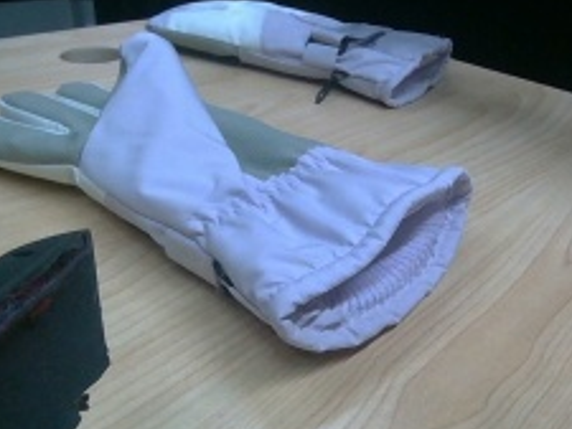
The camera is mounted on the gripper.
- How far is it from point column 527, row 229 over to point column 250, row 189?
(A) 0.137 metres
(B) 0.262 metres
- A
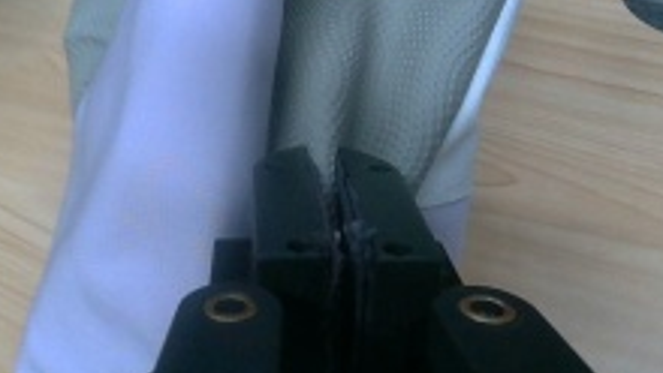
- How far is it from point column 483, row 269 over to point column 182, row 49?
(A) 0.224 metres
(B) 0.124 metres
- B
